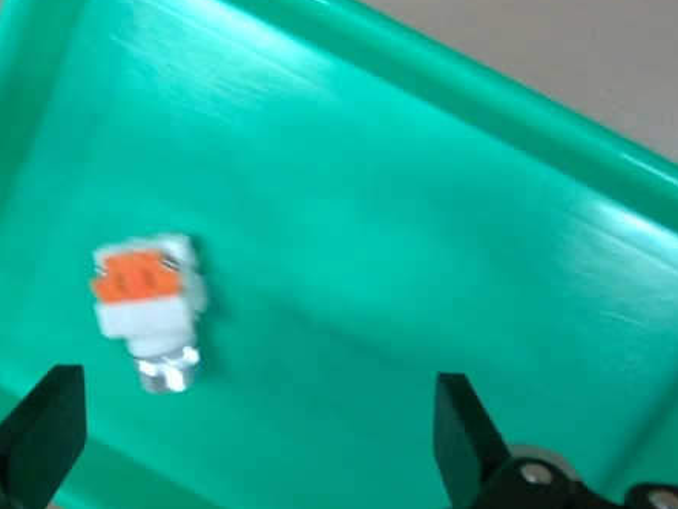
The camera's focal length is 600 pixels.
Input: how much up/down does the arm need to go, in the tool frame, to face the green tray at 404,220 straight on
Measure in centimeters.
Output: up: 3.9 centimeters
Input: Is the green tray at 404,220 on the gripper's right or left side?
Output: right
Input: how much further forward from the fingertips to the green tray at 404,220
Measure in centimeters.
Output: 8.6 centimeters
